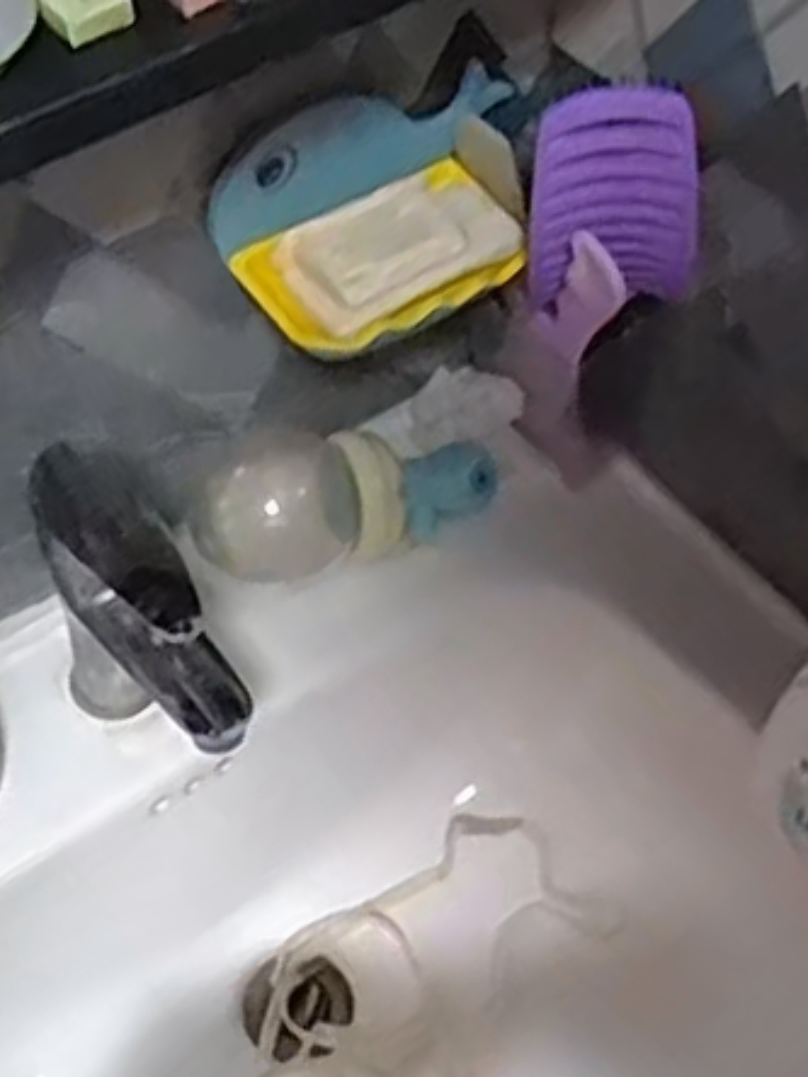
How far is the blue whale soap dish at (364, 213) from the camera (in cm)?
62.8
